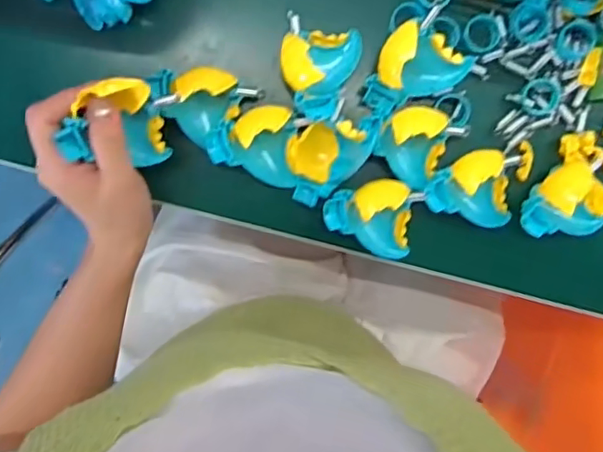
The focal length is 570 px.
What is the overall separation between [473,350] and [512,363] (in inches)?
6.80

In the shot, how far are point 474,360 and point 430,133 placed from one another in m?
0.320

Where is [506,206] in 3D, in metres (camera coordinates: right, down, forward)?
(0.155, -0.015, 0.430)

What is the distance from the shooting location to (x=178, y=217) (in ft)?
2.062

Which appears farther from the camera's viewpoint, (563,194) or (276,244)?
(276,244)

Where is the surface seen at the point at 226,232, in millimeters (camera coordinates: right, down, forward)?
(-77, 7, 588)

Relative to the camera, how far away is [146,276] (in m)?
0.628

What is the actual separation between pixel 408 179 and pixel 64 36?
0.359 m

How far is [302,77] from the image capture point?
0.400 m

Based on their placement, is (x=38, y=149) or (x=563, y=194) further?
(x=563, y=194)

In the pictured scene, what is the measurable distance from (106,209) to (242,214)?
0.439 ft

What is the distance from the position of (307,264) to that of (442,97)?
26.0 centimetres

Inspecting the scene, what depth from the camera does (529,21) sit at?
420 millimetres

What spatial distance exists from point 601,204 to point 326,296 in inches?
11.58

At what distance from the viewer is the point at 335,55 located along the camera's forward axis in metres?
0.418

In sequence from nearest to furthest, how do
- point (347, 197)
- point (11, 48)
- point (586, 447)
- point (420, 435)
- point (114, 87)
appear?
point (420, 435), point (114, 87), point (347, 197), point (11, 48), point (586, 447)

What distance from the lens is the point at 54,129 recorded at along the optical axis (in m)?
0.349

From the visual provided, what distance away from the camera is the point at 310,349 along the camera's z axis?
1.090 feet

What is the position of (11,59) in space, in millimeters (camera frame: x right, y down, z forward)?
(-269, -154, 533)

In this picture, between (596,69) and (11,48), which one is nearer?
(596,69)

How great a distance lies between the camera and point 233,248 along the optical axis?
592 mm

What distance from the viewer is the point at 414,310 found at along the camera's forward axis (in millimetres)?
628

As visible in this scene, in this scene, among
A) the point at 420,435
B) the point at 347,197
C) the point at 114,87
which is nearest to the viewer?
the point at 420,435
